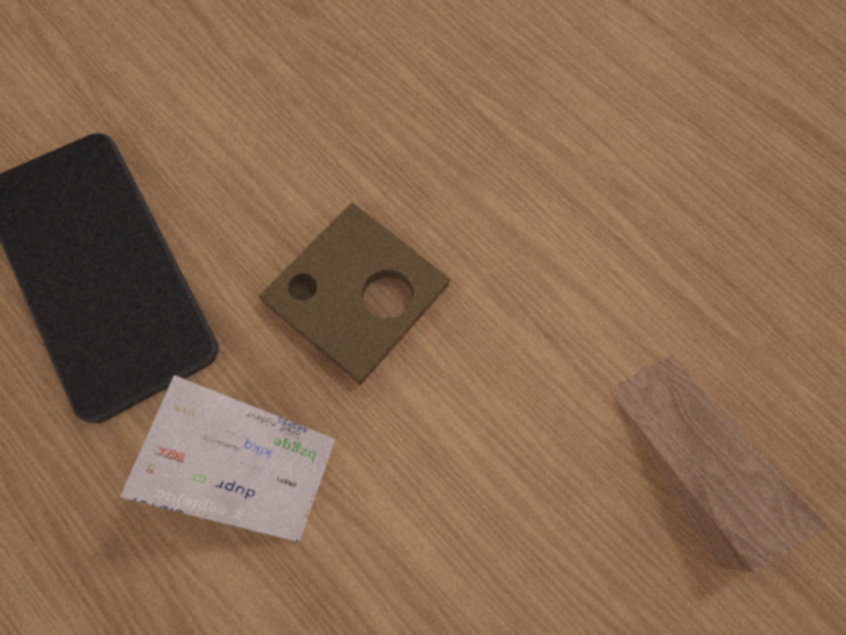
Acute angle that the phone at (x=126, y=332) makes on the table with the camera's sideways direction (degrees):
59
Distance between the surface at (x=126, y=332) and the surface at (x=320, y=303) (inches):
4
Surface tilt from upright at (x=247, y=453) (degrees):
47
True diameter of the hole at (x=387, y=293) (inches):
1
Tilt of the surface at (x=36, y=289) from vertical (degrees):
90
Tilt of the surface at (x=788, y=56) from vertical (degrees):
90
